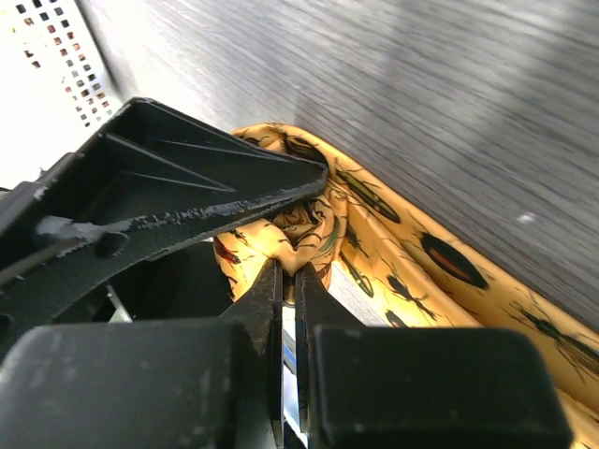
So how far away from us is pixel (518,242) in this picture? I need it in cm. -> About 9.5 cm from the camera.
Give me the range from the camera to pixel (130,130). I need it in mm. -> Its depth is about 138 mm.
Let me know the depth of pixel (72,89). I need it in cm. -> It's 36.2 cm away.
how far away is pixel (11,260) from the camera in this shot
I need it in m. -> About 0.097 m.
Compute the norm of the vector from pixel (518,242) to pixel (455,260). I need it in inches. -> Best guess: 0.8 in.
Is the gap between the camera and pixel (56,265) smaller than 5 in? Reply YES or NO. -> YES
